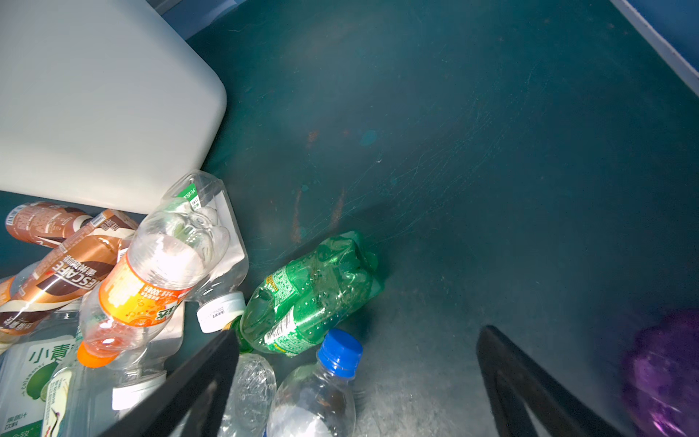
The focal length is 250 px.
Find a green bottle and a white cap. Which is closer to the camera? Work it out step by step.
Green bottle: pixel (324, 286), depth ~ 18.4 cm
White cap: pixel (219, 311), depth ~ 22.0 cm
Compare the depths: 18.4 < 22.0
Closer: green bottle
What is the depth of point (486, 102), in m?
0.227
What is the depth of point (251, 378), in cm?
20.2
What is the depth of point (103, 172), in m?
0.233
